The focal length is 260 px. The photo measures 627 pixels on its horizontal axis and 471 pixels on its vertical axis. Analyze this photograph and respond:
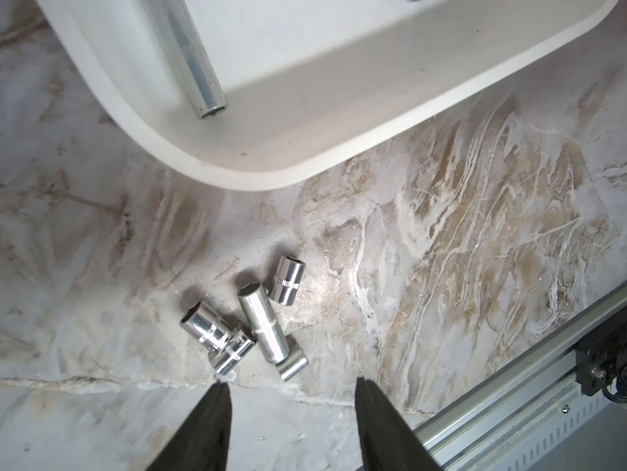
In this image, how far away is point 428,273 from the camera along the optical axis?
211 mm

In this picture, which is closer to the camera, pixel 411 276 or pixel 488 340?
pixel 411 276

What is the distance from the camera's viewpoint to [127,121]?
0.073m

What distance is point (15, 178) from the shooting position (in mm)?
112

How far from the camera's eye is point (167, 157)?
7.8 centimetres

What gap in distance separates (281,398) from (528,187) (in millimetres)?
252

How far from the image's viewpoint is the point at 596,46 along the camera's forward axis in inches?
9.12

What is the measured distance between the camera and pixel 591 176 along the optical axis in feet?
0.849

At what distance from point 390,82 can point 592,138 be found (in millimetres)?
210

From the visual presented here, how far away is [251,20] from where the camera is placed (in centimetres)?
13.5

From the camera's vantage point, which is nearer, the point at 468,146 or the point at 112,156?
the point at 112,156

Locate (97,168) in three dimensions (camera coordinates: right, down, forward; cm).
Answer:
(-10.6, -3.1, 12.3)

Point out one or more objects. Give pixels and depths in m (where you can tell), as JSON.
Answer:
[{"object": "chrome sockets", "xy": [263, 329], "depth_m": 0.152}, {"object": "storage box", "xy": [330, 134]}]

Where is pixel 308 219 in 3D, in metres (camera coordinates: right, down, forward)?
(-0.004, -0.009, 0.167)

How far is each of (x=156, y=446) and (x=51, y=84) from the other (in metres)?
0.193

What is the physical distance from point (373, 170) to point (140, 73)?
136mm

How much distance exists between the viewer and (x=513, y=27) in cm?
16.9

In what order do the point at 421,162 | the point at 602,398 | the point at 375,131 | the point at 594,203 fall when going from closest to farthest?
the point at 375,131
the point at 421,162
the point at 594,203
the point at 602,398
